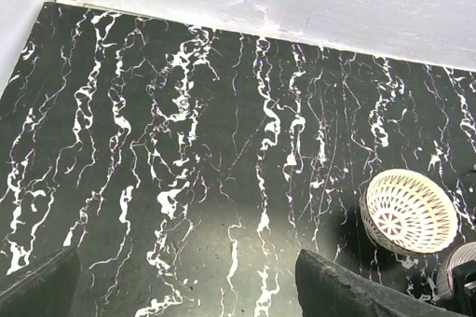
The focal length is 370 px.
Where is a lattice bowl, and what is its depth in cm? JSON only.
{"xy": [409, 210], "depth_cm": 46.9}
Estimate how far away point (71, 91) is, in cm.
52.8
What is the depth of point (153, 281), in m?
0.418
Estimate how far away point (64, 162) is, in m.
0.475
